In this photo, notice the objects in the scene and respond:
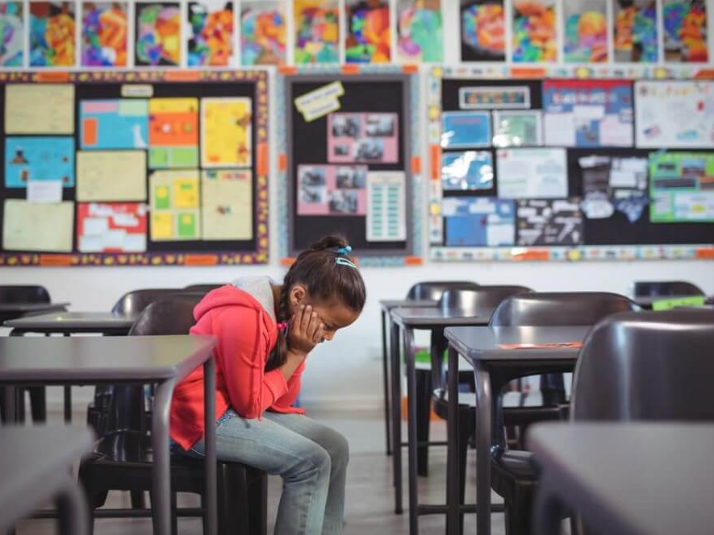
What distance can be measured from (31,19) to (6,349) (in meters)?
3.51

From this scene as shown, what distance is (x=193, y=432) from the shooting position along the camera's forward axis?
56.7 inches

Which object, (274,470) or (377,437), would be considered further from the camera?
(377,437)

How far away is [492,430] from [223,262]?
9.17ft

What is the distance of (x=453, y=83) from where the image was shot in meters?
4.17

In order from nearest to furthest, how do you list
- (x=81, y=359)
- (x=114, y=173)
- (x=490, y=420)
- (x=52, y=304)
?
(x=81, y=359)
(x=490, y=420)
(x=52, y=304)
(x=114, y=173)

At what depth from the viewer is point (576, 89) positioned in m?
4.18

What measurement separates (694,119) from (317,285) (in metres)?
3.49

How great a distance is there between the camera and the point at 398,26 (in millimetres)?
4160

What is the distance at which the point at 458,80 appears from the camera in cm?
418

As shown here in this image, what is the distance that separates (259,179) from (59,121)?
124cm

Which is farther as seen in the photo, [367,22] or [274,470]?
[367,22]

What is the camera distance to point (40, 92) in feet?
13.6

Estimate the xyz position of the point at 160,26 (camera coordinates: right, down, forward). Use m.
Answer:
(-1.16, -1.43, 4.13)

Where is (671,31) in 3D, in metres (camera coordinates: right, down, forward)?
(1.90, -1.43, 4.21)

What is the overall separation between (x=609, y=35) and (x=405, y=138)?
1.39m

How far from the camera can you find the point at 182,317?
5.85ft

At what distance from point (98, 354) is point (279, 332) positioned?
49 cm

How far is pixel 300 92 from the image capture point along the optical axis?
4.15 metres

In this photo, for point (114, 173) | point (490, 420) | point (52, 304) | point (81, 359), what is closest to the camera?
point (81, 359)

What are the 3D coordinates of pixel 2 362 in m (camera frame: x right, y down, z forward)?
(-0.57, 0.15, 1.12)

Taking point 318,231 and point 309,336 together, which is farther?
point 318,231

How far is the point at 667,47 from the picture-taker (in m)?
4.20
